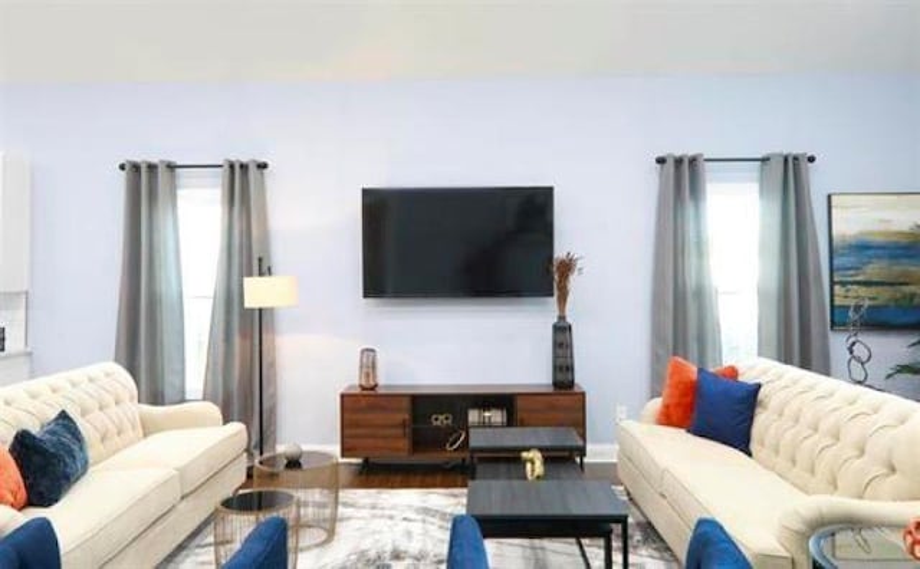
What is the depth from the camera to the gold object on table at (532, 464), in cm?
355.5
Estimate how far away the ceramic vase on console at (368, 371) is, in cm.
543.0
